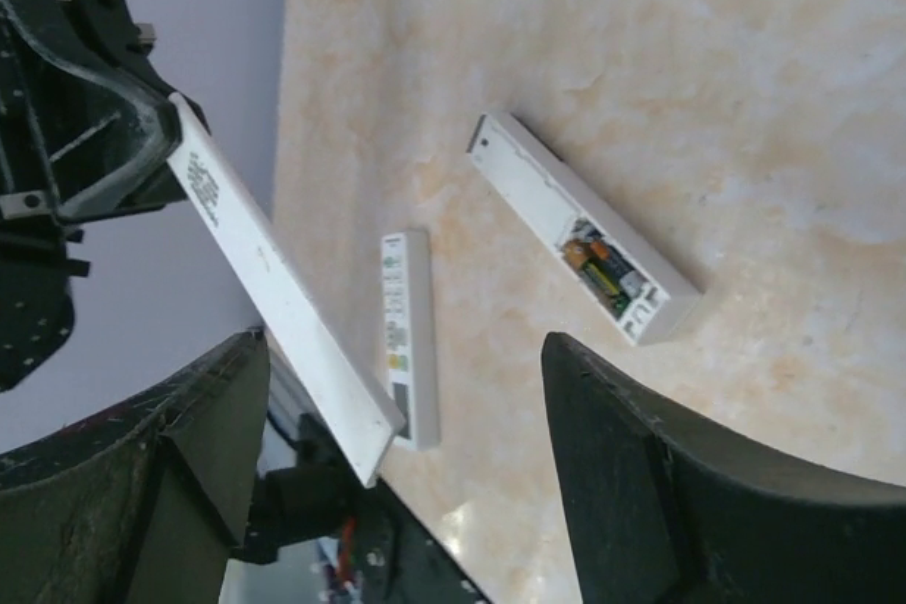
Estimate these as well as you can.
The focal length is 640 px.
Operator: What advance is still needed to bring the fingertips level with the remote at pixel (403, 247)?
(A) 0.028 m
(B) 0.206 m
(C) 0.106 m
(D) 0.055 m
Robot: B
